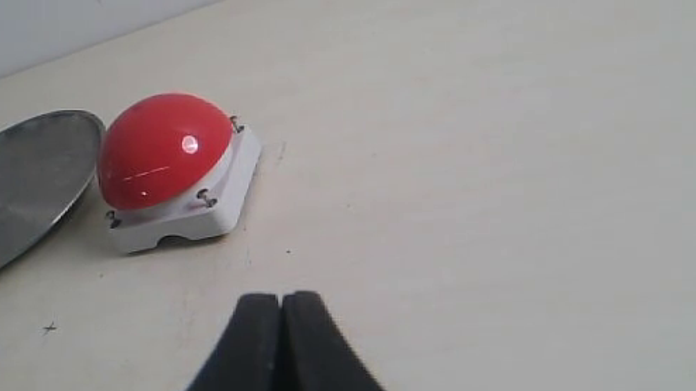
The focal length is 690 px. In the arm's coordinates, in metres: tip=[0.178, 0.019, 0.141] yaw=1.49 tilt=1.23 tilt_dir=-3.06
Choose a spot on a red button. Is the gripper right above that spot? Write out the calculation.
Red button: pixel (164, 151)
Where the gripper would land: below the picture
Error right in the picture ≈ -0.123 m
Error up in the picture ≈ 0.236 m
Picture right, in the arm's axes = (cos(yaw), sin(yaw)) = (cos(1.49), sin(1.49)) = (0.081, 0.997)
Picture up, in the arm's axes = (-sin(yaw), cos(yaw)) = (-0.997, 0.081)
Move = error right × picture right + error up × picture up = -0.123 × (0.081, 0.997) + 0.236 × (-0.997, 0.081) = (-0.245, -0.104) m
Goal = tip + move = (0.178, 0.019) + (-0.245, -0.104) = (-0.067, -0.085) m
Distance to move = √((-0.245)² + (-0.104)²) = 0.266 m
Lined up (within 0.02 m)? 0.266 ≥ 0.02, so no
